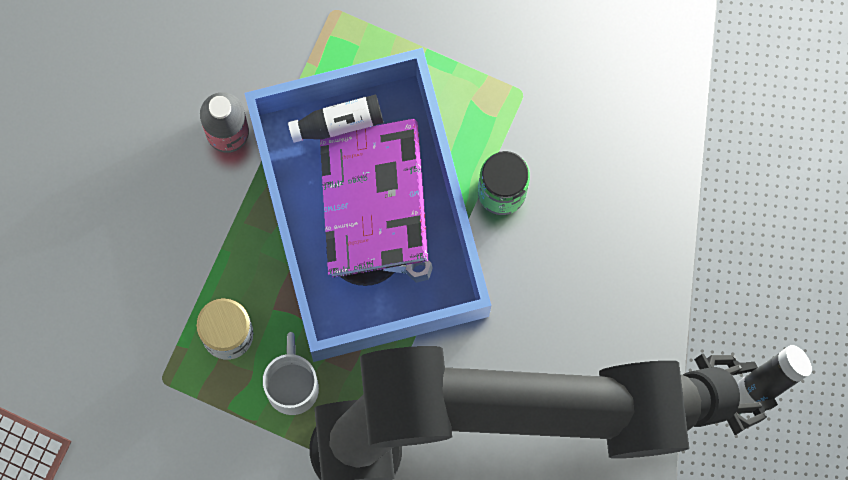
Tell me the distance from the viewpoint to the bottle at (x=775, y=376).
1) 384 cm 2) 82 cm 3) 178 cm
1) 384 cm
Please estimate how far the jar at (x=503, y=183) lies from the book at (x=373, y=199).
1) 19 cm 2) 54 cm 3) 11 cm 4) 32 cm
1) 19 cm
So how far is the bottle at (x=775, y=376) from point (x=511, y=225)?
1) 58 cm 2) 119 cm 3) 245 cm 4) 504 cm
1) 58 cm
Please determine how far apart point (x=200, y=311) and point (x=379, y=114) are.
1) 21 cm 2) 39 cm
2) 39 cm
